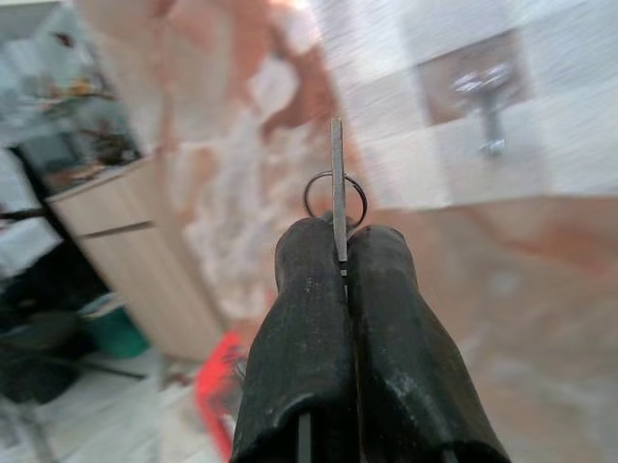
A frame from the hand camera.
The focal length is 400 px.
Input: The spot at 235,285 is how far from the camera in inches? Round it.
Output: 11 inches.
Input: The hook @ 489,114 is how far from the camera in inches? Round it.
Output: 6 inches.
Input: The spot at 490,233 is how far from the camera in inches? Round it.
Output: 7 inches.
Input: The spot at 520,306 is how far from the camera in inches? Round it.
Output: 7 inches.
